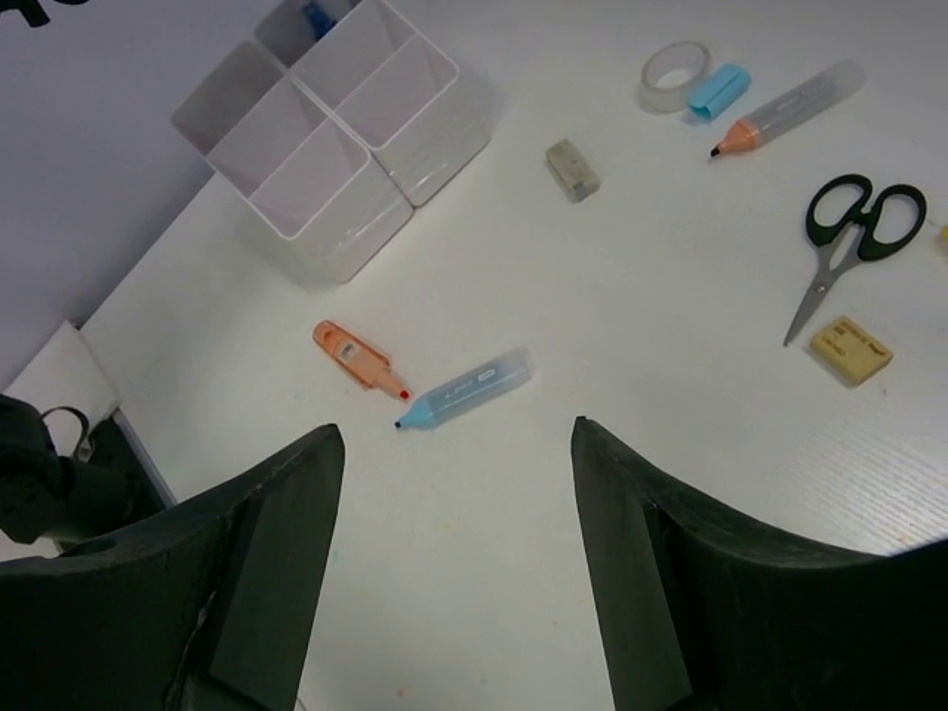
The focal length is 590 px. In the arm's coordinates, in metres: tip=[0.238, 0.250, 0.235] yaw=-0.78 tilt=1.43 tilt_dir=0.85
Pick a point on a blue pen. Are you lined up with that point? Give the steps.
Blue pen: at (467, 388)
Spot straight below the gripper: (627, 578)
Error right in the image: about -0.086 m
Error up in the image: about 0.125 m
Image right, in the arm's axes = (cos(yaw), sin(yaw)) = (cos(-0.78), sin(-0.78)) = (0.711, -0.703)
Image up, in the arm's axes = (-sin(yaw), cos(yaw)) = (0.703, 0.711)
Move = error right * image right + error up * image up = -0.086 * (0.711, -0.703) + 0.125 * (0.703, 0.711) = (0.027, 0.149) m
Goal = tip + move = (0.238, 0.250) + (0.027, 0.149) = (0.265, 0.399) m
Distance to move = sqrt(0.027^2 + 0.149^2) = 0.151 m
Lined up (within 0.02 m)? 0.151 >= 0.02, so no
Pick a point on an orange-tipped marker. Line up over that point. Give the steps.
Orange-tipped marker: at (785, 108)
Spot straight below the gripper: (627, 578)
Error right in the image: about 0.149 m
Error up in the image: about 0.276 m
Image right, in the arm's axes = (cos(yaw), sin(yaw)) = (cos(-0.78), sin(-0.78)) = (0.711, -0.703)
Image up, in the arm's axes = (-sin(yaw), cos(yaw)) = (0.703, 0.711)
Move = error right * image right + error up * image up = 0.149 * (0.711, -0.703) + 0.276 * (0.703, 0.711) = (0.300, 0.091) m
Goal = tip + move = (0.238, 0.250) + (0.300, 0.091) = (0.538, 0.341) m
Distance to move = sqrt(0.300^2 + 0.091^2) = 0.313 m
Lined up to begin with (within 0.02 m)? 0.313 >= 0.02, so no
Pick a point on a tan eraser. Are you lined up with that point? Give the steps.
Tan eraser: at (850, 348)
Spot straight below the gripper: (627, 578)
Error right in the image: about 0.133 m
Error up in the image: about 0.098 m
Image right, in the arm's axes = (cos(yaw), sin(yaw)) = (cos(-0.78), sin(-0.78)) = (0.711, -0.703)
Image up, in the arm's axes = (-sin(yaw), cos(yaw)) = (0.703, 0.711)
Move = error right * image right + error up * image up = 0.133 * (0.711, -0.703) + 0.098 * (0.703, 0.711) = (0.163, -0.024) m
Goal = tip + move = (0.238, 0.250) + (0.163, -0.024) = (0.401, 0.226) m
Distance to move = sqrt(0.163^2 + (-0.024)^2) = 0.165 m
Lined up (within 0.02 m)? 0.165 >= 0.02, so no
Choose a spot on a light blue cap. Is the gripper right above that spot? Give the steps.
Light blue cap: at (719, 89)
Spot straight below the gripper: (627, 578)
Error right in the image: about 0.114 m
Error up in the image: about 0.307 m
Image right, in the arm's axes = (cos(yaw), sin(yaw)) = (cos(-0.78), sin(-0.78)) = (0.711, -0.703)
Image up, in the arm's axes = (-sin(yaw), cos(yaw)) = (0.703, 0.711)
Move = error right * image right + error up * image up = 0.114 * (0.711, -0.703) + 0.307 * (0.703, 0.711) = (0.297, 0.138) m
Goal = tip + move = (0.238, 0.250) + (0.297, 0.138) = (0.535, 0.388) m
Distance to move = sqrt(0.297^2 + 0.138^2) = 0.327 m
Lined up (within 0.02 m)? 0.327 >= 0.02, so no
